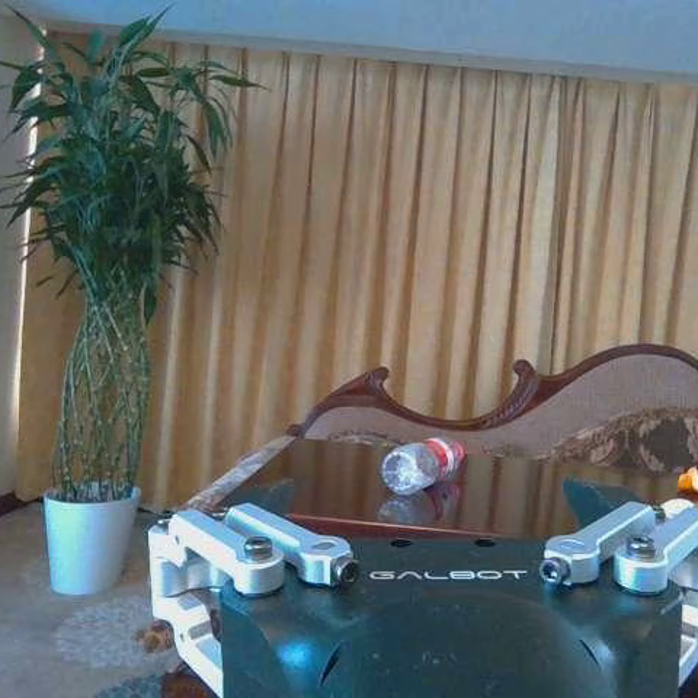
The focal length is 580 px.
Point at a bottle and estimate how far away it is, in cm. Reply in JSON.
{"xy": [413, 466], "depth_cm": 76.6}
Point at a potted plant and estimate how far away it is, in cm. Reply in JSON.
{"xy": [112, 185], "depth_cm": 199.7}
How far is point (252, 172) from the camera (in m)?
2.794
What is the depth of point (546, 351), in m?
2.795
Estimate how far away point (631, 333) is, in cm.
279.5
